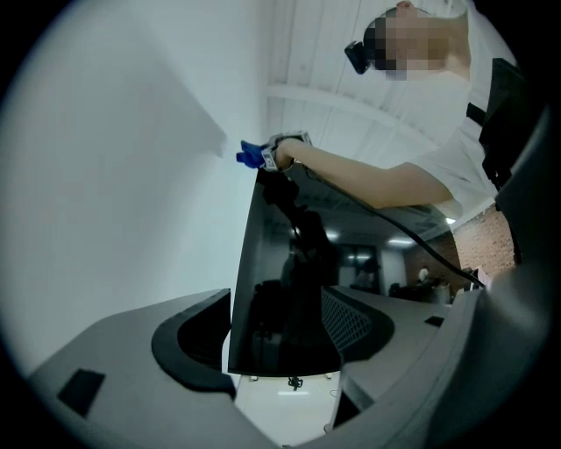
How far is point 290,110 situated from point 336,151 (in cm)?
85.7

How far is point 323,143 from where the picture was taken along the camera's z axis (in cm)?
160.3

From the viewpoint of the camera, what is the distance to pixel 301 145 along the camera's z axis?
1.069 ft

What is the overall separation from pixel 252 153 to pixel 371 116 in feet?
4.884

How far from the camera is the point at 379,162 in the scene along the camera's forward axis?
1.697 m

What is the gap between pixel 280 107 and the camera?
122.2 cm

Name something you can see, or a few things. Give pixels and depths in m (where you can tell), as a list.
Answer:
- TV screen [288,288]
- blue cloth [249,156]: 0.399 m

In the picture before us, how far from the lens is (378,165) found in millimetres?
1745

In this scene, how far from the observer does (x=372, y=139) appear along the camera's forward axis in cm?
140.2

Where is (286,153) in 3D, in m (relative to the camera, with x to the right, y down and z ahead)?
(0.018, -0.193, 0.345)

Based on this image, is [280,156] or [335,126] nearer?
[280,156]

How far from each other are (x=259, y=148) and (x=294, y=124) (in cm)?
140.4

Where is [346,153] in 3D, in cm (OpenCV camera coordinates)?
(97.5, -101.9, 168.1)

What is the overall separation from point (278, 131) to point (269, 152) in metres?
1.501

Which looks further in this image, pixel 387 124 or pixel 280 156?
pixel 387 124

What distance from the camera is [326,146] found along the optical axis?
1.636 meters

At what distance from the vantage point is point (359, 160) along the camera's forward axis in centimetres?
174.0
